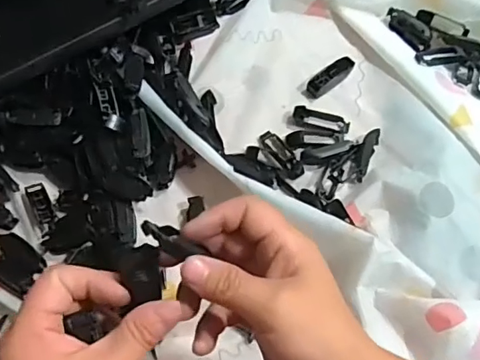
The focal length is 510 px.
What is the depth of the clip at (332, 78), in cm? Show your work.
Edges: (306, 95), (353, 60)
Real size ~ 6.1 cm
Apparent size = sqrt((353 - 306)**2 + (95 - 60)**2) = 59 px
Distance from the camera = focal length * real size / apparent size = 510 * 6.1 / 59 = 52.7 cm
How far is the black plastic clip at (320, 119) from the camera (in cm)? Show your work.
Edges: (291, 114), (349, 129)
Real size ~ 5.9 cm
Apparent size = sqrt((349 - 291)**2 + (129 - 114)**2) = 60 px
Distance from the camera = focal length * real size / apparent size = 510 * 5.9 / 60 = 50.1 cm
